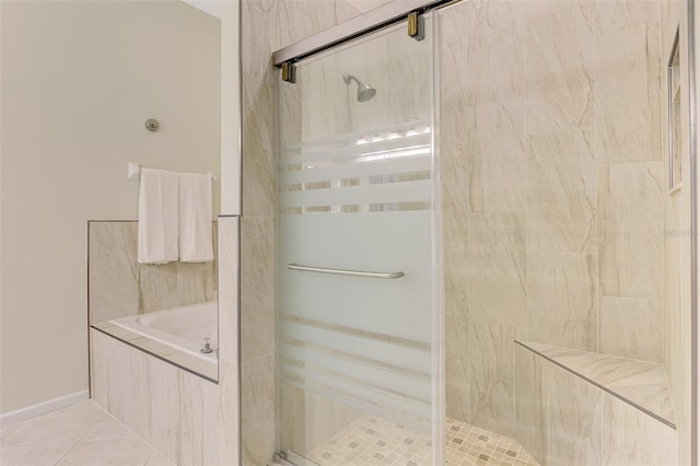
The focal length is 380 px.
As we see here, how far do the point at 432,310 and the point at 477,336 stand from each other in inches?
42.7

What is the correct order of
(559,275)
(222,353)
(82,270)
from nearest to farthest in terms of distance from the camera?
(222,353) → (559,275) → (82,270)

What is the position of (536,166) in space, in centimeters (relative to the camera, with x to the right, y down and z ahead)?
(99, -35, 202)

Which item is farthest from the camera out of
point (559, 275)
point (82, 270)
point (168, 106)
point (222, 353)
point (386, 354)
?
point (168, 106)

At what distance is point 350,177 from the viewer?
1.47 meters

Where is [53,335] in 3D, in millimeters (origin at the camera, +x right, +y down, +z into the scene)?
(-1812, 624, 2322)

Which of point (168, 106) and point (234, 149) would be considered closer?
point (234, 149)

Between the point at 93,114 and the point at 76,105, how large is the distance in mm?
102

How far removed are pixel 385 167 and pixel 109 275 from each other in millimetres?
2158

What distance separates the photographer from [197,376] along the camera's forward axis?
169cm

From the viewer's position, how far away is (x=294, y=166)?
1661mm

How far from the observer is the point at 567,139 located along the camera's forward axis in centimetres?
195

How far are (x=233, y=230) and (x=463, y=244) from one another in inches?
52.2

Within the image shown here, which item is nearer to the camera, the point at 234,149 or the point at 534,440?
the point at 234,149

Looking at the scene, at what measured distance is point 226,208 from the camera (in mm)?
1623

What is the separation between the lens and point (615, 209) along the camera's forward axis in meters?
1.85

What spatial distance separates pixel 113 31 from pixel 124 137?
2.33 feet

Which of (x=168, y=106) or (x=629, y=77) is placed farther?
(x=168, y=106)

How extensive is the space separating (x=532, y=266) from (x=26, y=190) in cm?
289

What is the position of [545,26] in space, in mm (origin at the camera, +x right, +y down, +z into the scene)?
(1018, -1075, 1984)

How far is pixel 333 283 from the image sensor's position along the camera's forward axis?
1555 mm

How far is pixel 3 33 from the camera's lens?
215cm

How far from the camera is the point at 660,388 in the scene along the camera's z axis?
152cm
